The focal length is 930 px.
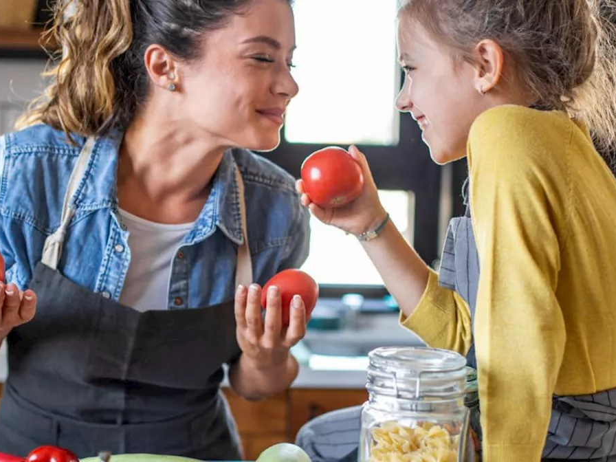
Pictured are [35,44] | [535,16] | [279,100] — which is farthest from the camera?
[35,44]

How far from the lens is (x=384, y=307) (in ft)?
8.87

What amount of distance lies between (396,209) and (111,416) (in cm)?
155

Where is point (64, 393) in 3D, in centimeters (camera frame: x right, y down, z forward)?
(-38, 25, 142)

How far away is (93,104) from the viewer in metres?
1.44

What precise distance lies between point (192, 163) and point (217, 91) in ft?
0.51

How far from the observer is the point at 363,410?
0.87 m

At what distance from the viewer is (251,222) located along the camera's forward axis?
1.52m

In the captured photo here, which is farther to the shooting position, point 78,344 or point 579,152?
point 78,344

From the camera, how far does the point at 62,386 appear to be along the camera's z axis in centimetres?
142

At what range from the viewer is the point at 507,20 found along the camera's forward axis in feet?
3.32

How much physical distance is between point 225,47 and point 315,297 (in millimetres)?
384

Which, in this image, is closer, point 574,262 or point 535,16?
point 574,262

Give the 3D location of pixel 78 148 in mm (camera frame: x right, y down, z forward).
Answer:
(-359, -128, 1435)

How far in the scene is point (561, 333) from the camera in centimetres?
80

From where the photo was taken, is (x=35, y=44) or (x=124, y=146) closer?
(x=124, y=146)

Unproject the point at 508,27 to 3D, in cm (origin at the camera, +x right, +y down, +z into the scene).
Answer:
(22, -22, 101)

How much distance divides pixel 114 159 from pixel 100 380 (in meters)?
0.34

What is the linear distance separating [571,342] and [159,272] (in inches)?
30.3

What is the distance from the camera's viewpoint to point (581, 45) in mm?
1063

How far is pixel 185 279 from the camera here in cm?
145

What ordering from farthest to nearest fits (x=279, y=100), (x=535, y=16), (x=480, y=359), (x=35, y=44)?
(x=35, y=44), (x=279, y=100), (x=535, y=16), (x=480, y=359)

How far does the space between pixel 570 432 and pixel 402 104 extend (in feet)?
1.38
